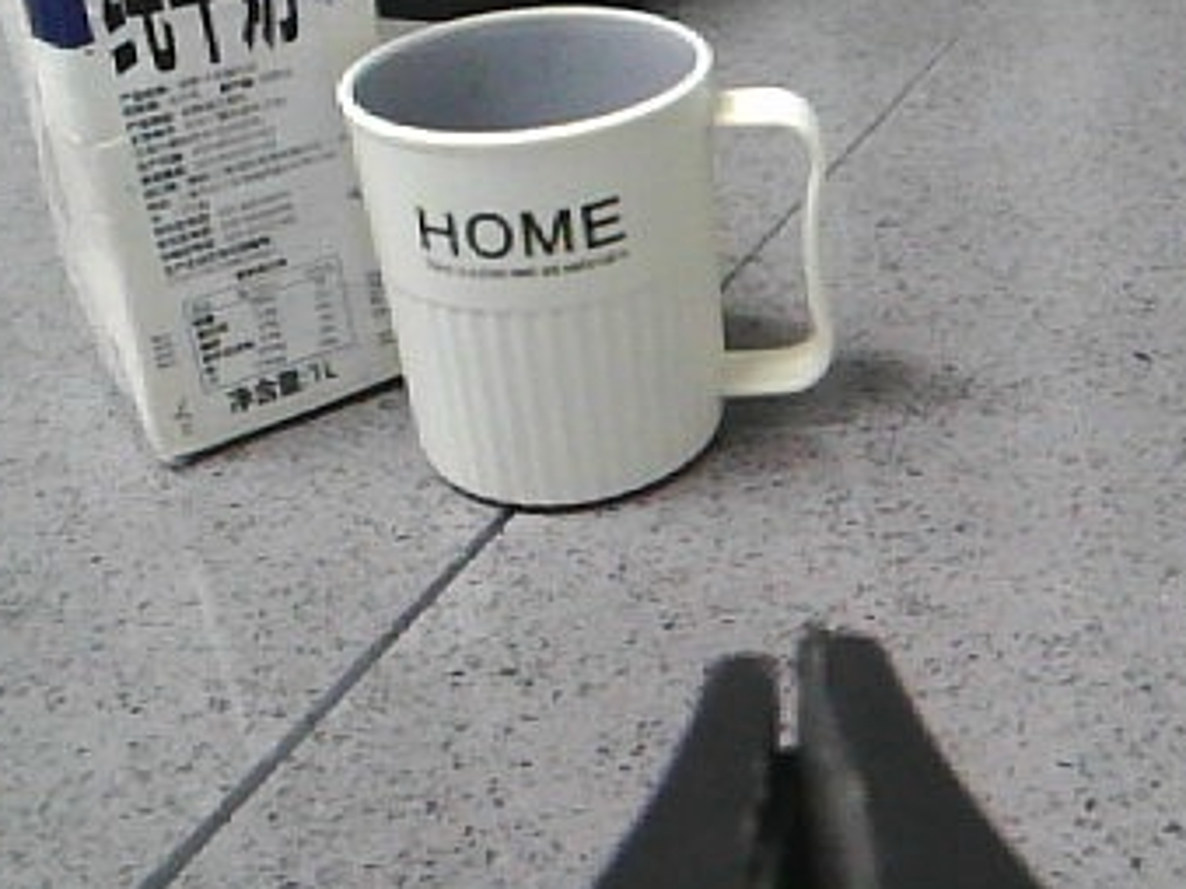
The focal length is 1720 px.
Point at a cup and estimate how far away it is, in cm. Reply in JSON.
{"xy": [530, 141], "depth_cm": 35.1}
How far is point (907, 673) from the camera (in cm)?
34.3
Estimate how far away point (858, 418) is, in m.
0.427
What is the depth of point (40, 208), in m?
0.568
